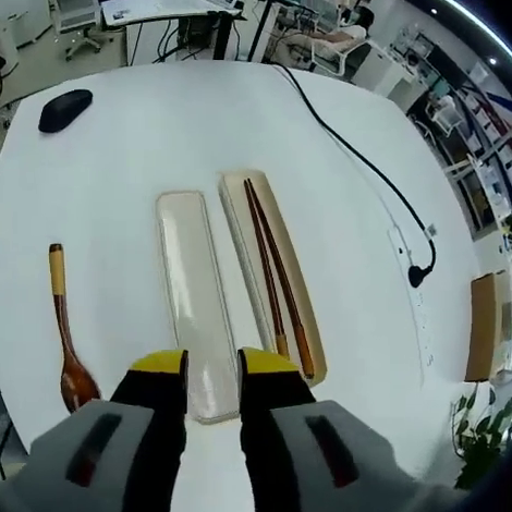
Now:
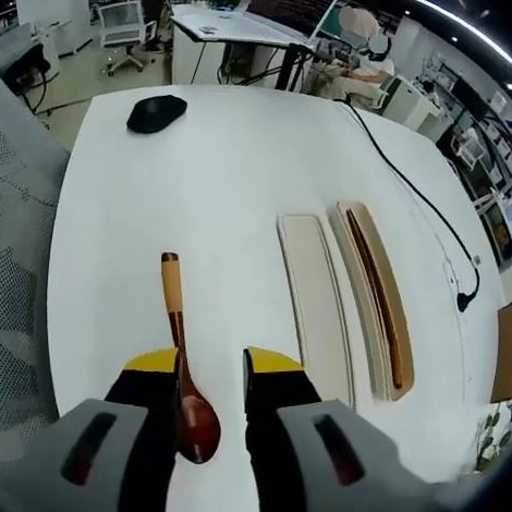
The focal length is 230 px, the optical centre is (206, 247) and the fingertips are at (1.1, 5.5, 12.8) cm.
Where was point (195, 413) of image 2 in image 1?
[72, 378]
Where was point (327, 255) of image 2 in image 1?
[207, 230]
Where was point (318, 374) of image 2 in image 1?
[194, 354]
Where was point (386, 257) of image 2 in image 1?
[285, 230]
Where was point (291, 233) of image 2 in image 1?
[166, 212]
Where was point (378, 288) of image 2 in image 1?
[278, 265]
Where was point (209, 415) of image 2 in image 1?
[87, 381]
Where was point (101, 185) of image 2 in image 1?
[15, 187]
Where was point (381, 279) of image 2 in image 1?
[281, 255]
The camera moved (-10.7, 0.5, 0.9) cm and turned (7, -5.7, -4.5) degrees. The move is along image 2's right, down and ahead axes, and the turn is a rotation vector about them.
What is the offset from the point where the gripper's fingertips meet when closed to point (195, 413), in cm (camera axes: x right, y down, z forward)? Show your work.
In image 1: (72, 378)
Lens distortion: too large to triangulate
Depth ≈ 14.8 cm
Right of the camera ≈ -0.9 cm
Down from the camera ≈ 13.3 cm
Offset = (right, down, depth) − fingertips = (-0.9, 13.3, 14.8) − (1.1, 5.5, 12.8) = (-2.0, 7.8, 2.0) cm
Would the fingertips close on that exact spot? no
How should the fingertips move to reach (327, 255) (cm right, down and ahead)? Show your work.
In image 1: (207, 230)
Lens distortion: too large to triangulate
Depth ≈ 23.3 cm
Right of the camera ≈ 13.6 cm
Down from the camera ≈ 0.9 cm
Offset = (right, down, depth) − fingertips = (13.6, 0.9, 23.3) − (1.1, 5.5, 12.8) = (12.5, -4.6, 10.5) cm
Would the fingertips close on that exact spot? no
